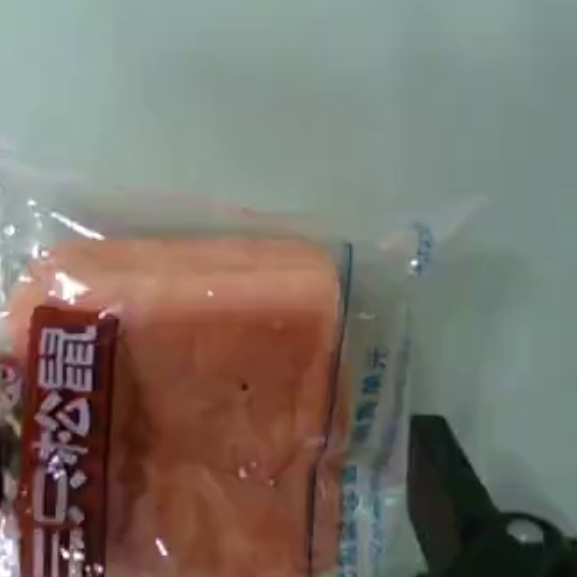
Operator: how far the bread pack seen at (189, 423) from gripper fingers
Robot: 13 millimetres.
